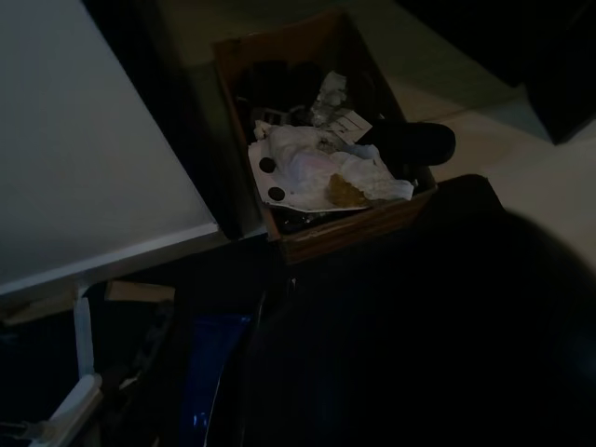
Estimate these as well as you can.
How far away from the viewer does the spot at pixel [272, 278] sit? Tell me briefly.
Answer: I'd say 78.1 cm.
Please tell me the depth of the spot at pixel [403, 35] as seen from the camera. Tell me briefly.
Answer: Around 103.3 cm.
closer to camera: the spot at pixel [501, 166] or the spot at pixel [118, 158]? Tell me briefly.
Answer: It's the spot at pixel [118, 158].
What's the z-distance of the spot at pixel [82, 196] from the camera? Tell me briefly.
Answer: The camera is 50.8 cm from the spot at pixel [82, 196].
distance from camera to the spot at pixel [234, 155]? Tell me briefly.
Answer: Somewhere near 87.9 cm.
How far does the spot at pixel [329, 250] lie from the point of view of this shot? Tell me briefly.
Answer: Maybe 77.6 cm.
